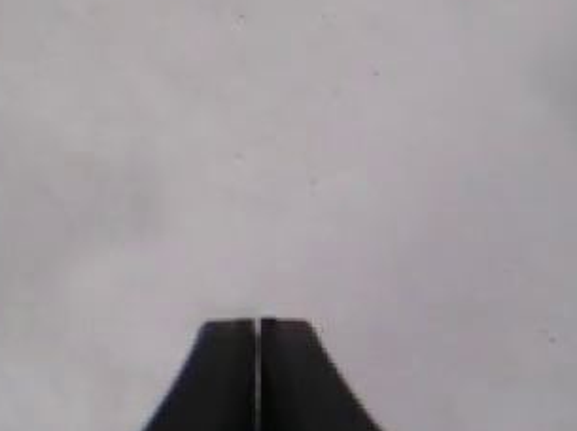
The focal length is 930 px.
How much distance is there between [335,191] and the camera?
0.361 meters

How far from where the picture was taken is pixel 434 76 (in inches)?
15.25

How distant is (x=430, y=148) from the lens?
37.8cm

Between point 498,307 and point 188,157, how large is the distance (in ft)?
0.438

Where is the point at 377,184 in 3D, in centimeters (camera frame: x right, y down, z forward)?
(3.5, -1.2, 36.7)

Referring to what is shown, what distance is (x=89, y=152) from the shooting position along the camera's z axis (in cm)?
33.5

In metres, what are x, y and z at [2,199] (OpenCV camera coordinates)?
(-0.099, -0.006, 0.322)

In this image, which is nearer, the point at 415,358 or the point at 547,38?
the point at 415,358

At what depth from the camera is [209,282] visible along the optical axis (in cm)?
33.8

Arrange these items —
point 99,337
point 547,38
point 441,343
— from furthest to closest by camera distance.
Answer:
point 547,38 → point 441,343 → point 99,337

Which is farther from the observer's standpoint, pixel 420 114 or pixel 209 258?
pixel 420 114

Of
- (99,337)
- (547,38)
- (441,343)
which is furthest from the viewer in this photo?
(547,38)

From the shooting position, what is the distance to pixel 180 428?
0.090m

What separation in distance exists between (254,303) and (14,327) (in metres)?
0.084

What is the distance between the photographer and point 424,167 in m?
0.375

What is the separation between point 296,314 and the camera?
1.131ft

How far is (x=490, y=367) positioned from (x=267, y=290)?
0.299 feet

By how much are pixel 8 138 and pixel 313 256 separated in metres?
0.119

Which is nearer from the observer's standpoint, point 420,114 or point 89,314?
point 89,314

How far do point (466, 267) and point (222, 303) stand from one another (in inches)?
3.91

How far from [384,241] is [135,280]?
9.8 centimetres

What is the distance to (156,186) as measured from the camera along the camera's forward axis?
1.116 ft

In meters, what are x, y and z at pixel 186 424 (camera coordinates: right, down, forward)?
(-0.010, 0.020, 0.091)
